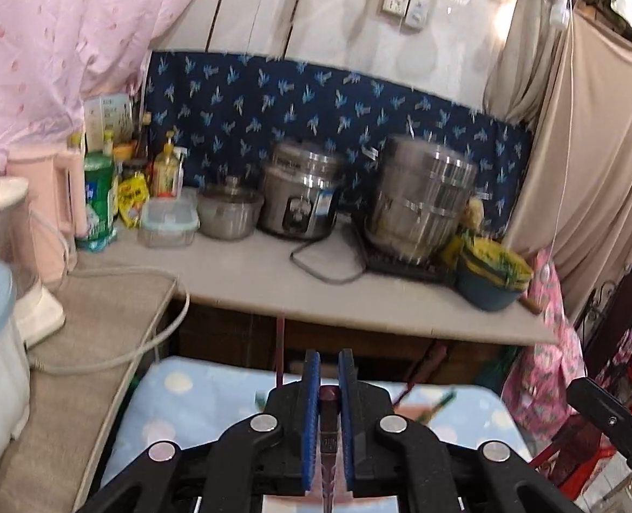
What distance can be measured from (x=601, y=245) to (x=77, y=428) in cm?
171.0

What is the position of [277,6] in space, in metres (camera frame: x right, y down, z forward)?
(-0.148, -0.909, 0.952)

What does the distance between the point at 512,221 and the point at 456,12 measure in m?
0.876

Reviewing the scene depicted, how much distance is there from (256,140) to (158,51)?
512 millimetres

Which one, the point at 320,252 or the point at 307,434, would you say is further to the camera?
the point at 320,252

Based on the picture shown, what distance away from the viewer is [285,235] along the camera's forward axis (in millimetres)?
941

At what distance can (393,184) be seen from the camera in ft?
2.772

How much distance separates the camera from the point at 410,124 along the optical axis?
1.072 meters

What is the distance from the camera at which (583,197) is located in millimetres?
1008

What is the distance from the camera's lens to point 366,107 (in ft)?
3.421

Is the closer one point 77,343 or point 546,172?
point 77,343

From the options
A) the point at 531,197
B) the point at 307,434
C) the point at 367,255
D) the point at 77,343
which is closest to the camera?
the point at 307,434

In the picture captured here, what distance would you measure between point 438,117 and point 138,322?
1.107m

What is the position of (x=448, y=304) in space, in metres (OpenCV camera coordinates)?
(0.358, 0.127, 0.845)

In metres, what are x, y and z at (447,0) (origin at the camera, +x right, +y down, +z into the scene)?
(0.501, -1.020, 0.946)

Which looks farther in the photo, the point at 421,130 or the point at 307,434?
the point at 421,130

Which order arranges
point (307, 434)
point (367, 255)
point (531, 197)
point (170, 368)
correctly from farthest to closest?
1. point (531, 197)
2. point (367, 255)
3. point (170, 368)
4. point (307, 434)

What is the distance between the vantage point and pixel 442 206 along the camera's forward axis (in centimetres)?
82.4

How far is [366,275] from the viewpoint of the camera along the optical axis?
0.885m

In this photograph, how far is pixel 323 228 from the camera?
978mm

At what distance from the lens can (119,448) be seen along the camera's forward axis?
0.340 metres

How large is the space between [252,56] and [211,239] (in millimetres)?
625

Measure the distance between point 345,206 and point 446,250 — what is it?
0.417 metres
